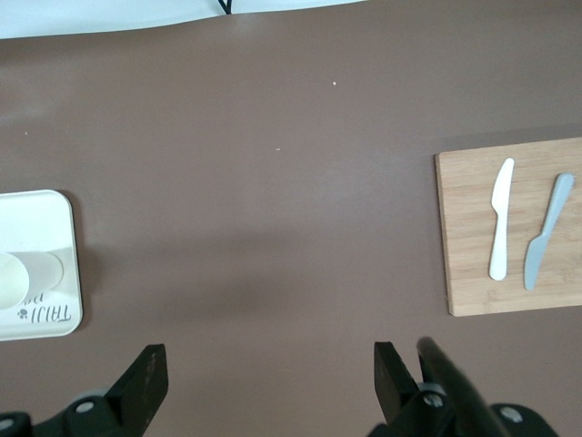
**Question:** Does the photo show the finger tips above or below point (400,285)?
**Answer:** Below.

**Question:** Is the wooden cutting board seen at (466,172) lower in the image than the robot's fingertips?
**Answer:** No.

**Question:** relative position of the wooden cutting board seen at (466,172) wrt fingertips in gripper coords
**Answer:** Right by 10.3 in, up by 3.5 in, forward by 13.8 in.

